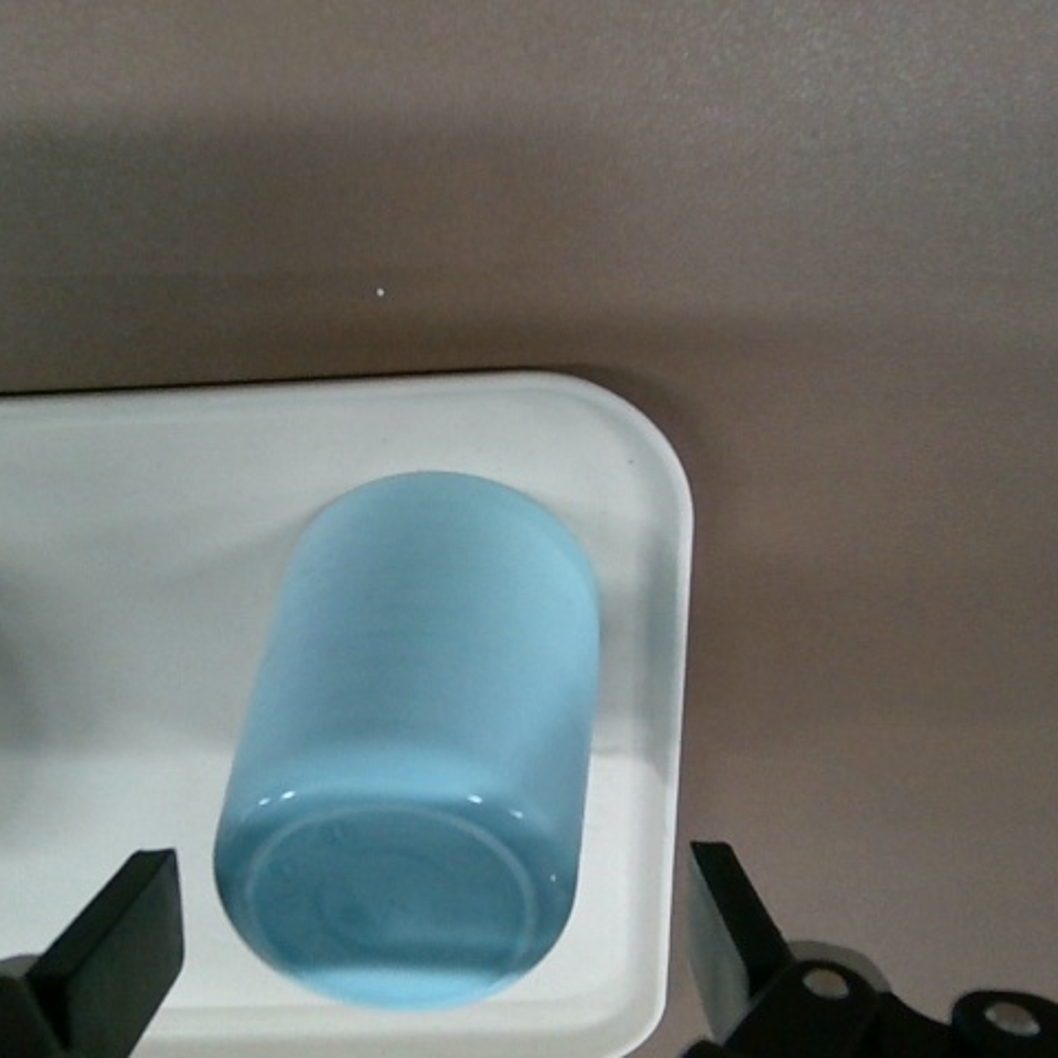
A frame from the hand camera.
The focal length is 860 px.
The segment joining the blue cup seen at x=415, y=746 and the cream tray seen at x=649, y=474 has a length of 3.6 inches.
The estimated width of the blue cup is 2.3 inches.
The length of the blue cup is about 4.1 inches.
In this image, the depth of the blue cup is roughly 4.9 inches.
